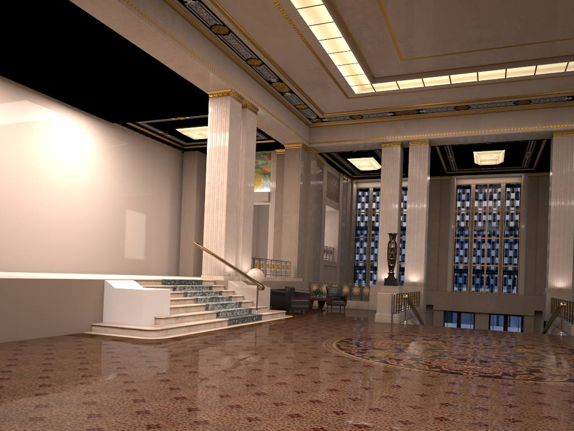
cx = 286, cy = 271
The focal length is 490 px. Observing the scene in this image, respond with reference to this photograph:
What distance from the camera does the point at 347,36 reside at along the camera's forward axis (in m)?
12.7

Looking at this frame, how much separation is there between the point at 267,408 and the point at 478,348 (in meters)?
5.88

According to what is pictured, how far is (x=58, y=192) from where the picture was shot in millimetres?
15507

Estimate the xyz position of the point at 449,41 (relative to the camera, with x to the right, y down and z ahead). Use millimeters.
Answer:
(4244, -6019, 12915)

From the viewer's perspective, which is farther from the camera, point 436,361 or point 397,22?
point 397,22

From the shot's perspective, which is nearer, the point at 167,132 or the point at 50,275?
the point at 50,275

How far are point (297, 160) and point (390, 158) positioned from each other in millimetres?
3568

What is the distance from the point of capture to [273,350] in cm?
768

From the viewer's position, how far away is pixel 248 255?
1533 centimetres

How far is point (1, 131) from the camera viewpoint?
44.8ft

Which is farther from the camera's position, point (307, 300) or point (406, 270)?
point (406, 270)

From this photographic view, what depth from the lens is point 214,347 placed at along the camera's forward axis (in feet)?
25.6

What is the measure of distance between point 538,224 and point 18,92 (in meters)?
21.3

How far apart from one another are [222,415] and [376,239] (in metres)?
23.0

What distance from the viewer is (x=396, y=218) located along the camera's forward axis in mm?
18554

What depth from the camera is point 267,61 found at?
14.0 m

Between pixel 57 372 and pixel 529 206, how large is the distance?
22626 millimetres

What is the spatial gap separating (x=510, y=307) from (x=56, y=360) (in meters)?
21.3

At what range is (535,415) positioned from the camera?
4.45 meters

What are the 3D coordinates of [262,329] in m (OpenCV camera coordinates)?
(-0.52, 1.22, 10.53)

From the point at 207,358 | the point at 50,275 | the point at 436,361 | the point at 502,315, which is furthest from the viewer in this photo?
the point at 502,315

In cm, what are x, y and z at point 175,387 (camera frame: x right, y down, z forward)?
(-113, 116, 498)

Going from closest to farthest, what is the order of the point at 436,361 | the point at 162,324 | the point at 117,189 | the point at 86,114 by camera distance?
1. the point at 436,361
2. the point at 162,324
3. the point at 86,114
4. the point at 117,189
